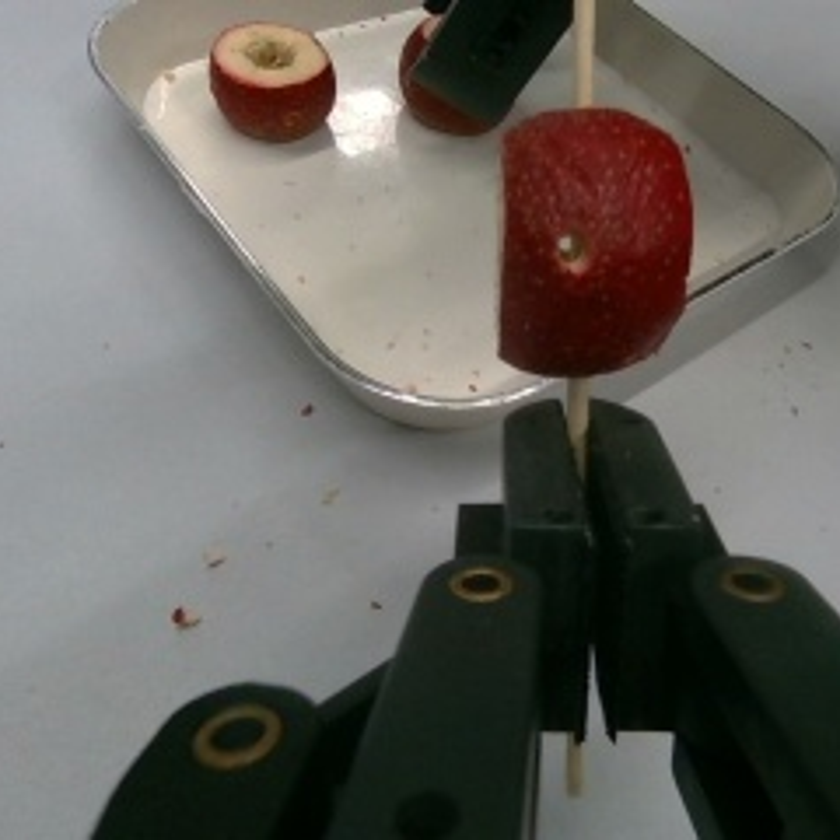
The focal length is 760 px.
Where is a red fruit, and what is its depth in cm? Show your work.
Location: (600, 204)
Endpoints: (596, 110), (596, 372)
Apparent size = 372 - 110 = 262 px
True size ≈ 2.8 cm
Depth = focal length · true size / apparent size = 760 · 2.8 / 262 = 8.1 cm
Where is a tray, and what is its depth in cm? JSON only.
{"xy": [351, 211], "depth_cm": 18.1}
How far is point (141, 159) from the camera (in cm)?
18.4
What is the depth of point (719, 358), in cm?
17.9
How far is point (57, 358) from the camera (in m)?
0.15
